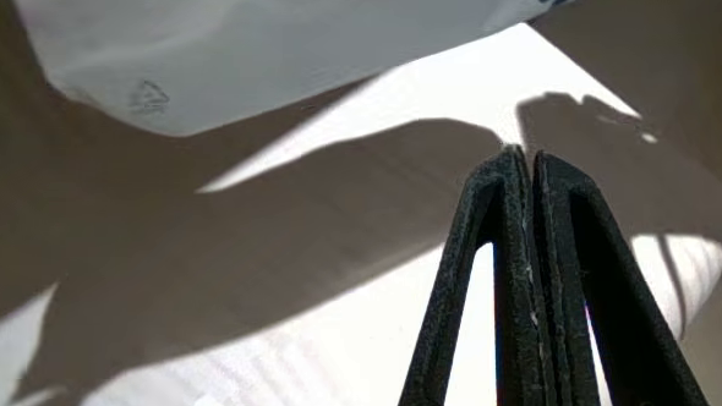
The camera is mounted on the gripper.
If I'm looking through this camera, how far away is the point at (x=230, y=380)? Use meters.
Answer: 0.311
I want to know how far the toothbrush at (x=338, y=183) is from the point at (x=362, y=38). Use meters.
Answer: no toothbrush visible
